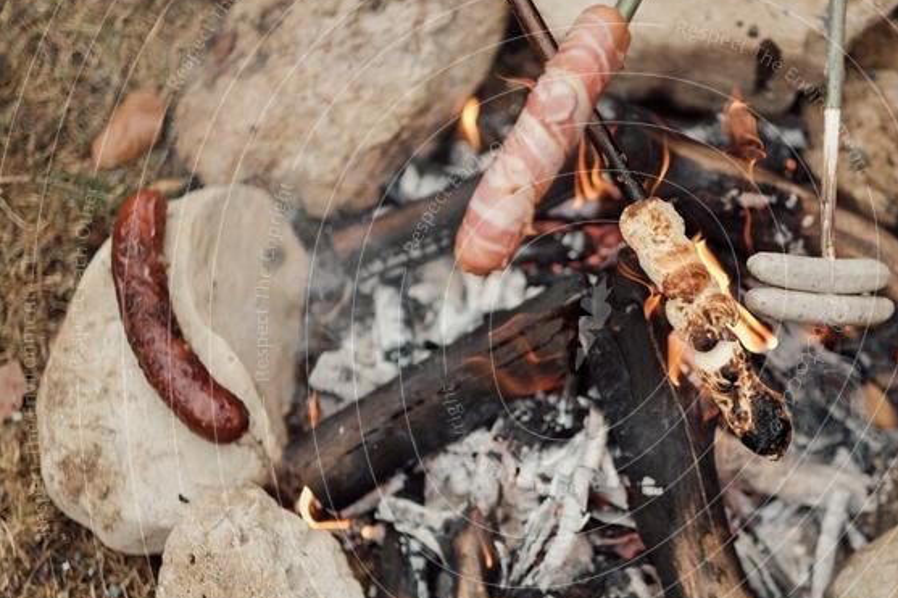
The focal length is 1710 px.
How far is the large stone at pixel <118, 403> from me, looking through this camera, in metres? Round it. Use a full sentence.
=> The range from the camera to the large stone at pixel <118, 403> is 1.05 metres.
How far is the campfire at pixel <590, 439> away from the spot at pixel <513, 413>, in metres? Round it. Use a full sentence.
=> The distance of the campfire at pixel <590, 439> from the spot at pixel <513, 413> is about 0.05 metres.
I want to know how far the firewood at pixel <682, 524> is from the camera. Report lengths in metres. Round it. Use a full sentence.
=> The depth of the firewood at pixel <682, 524> is 1.05 metres.
